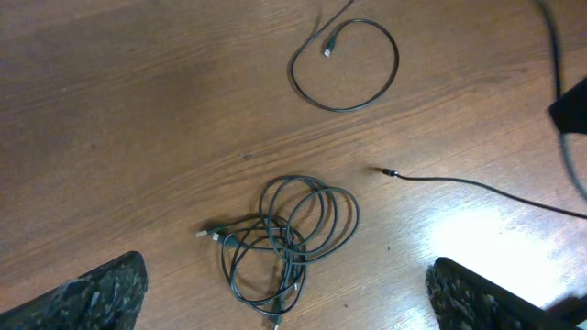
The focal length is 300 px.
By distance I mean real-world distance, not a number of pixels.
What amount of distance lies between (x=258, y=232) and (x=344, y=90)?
0.217m

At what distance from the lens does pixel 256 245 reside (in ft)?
1.170

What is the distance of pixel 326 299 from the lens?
35.8 centimetres

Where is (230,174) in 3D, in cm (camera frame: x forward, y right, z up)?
(36.5, -7.8, -1.1)

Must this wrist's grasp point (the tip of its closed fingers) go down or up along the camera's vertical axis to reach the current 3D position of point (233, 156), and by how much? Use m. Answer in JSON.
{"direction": "up", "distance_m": 0.045}

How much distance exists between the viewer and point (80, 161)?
34.5 centimetres

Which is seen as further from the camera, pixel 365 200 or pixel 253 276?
pixel 365 200

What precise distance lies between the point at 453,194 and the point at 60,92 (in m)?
0.514

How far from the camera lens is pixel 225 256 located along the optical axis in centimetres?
35.0

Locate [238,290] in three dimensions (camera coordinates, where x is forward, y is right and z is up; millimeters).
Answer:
(340, -64, -143)

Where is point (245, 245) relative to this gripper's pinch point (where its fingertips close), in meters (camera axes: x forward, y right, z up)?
(0.257, -0.057, -0.061)

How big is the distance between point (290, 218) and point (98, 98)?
0.900 feet

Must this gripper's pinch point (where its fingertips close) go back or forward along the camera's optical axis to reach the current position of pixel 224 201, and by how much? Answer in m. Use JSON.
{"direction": "forward", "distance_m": 0.264}

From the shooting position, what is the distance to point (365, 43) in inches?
16.36

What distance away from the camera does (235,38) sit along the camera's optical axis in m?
0.393

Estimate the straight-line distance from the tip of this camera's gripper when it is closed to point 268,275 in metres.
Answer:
0.277

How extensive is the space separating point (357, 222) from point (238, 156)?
0.554 ft

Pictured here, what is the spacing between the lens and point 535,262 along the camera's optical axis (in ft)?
1.310

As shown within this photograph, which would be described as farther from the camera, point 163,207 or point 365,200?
point 365,200

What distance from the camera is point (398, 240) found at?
37.9cm

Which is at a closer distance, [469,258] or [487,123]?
[469,258]

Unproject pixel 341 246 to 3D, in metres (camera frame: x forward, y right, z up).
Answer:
(0.369, 0.059, -0.100)

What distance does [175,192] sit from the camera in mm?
354

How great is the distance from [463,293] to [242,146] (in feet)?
1.042

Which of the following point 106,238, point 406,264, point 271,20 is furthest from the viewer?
point 271,20

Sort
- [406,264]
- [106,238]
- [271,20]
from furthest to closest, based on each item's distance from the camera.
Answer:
[271,20] > [406,264] > [106,238]

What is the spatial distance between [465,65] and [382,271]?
0.317 m
